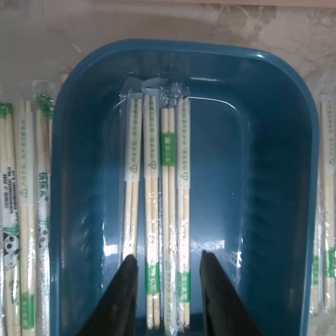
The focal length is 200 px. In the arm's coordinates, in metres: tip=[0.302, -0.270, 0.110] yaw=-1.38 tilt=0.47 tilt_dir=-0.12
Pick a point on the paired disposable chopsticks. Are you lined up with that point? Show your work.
Paired disposable chopsticks: at (168, 150)
Where the gripper would land: (158, 212)
Offset right in the image ≈ 0.008 m
Offset up in the image ≈ 0.049 m
Image right, in the arm's axes = (cos(yaw), sin(yaw)) = (cos(-1.38), sin(-1.38)) = (0.190, -0.982)
Image up, in the arm's axes = (-sin(yaw), cos(yaw)) = (0.982, 0.190)
Move = offset right × image right + offset up × image up = 0.008 × (0.190, -0.982) + 0.049 × (0.982, 0.190) = (0.050, 0.001) m
New position = tip + move = (0.302, -0.270) + (0.050, 0.001) = (0.352, -0.269) m
Length of the move = √(0.050² + 0.001²) = 0.050 m
Lined up (within 0.02 m)? 0.050 ≥ 0.02, so no
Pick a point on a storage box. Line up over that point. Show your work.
Storage box: at (282, 163)
Where the gripper would land: (158, 212)
Offset right in the image ≈ 0.092 m
Offset up in the image ≈ 0.040 m
Image right, in the arm's axes = (cos(yaw), sin(yaw)) = (cos(-1.38), sin(-1.38)) = (0.190, -0.982)
Image up, in the arm's axes = (-sin(yaw), cos(yaw)) = (0.982, 0.190)
Move = offset right × image right + offset up × image up = 0.092 × (0.190, -0.982) + 0.040 × (0.982, 0.190) = (0.057, -0.083) m
New position = tip + move = (0.302, -0.270) + (0.057, -0.083) = (0.359, -0.353) m
Length of the move = √(0.057² + (-0.083)²) = 0.101 m
Lined up to begin with (within 0.02 m)? 0.101 ≥ 0.02, so no
